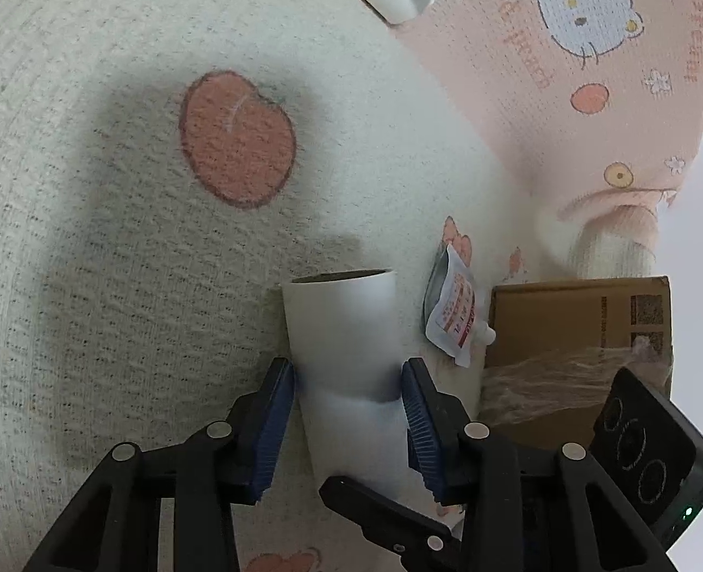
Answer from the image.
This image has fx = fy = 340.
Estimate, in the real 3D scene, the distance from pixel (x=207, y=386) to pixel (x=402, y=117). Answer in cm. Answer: 19.5 centimeters.
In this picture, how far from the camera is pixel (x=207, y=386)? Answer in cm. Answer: 10.8 centimeters.
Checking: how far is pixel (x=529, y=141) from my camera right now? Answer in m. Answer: 0.390 meters.
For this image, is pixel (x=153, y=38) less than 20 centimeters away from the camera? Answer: Yes.
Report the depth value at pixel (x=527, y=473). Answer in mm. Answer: 63 millimeters.
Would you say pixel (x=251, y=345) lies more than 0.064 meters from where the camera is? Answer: Yes.
